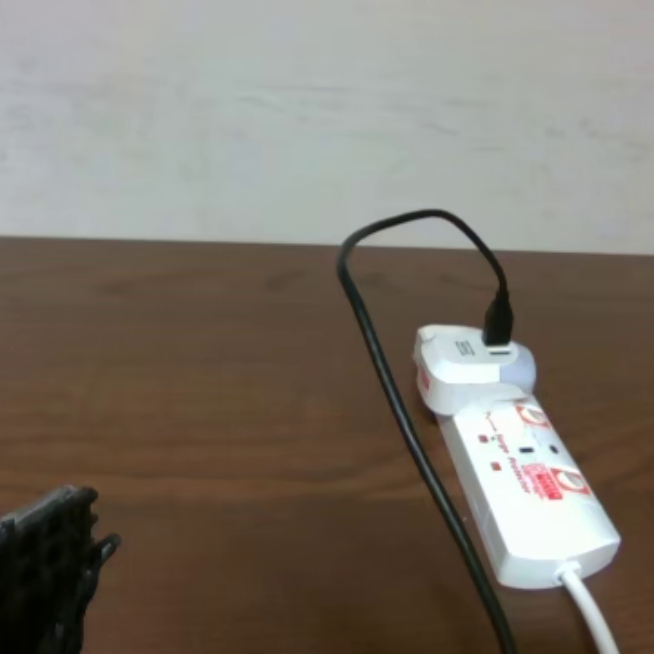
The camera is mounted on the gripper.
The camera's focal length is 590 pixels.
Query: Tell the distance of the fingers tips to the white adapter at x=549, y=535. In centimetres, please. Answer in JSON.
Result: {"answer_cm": 21.4}
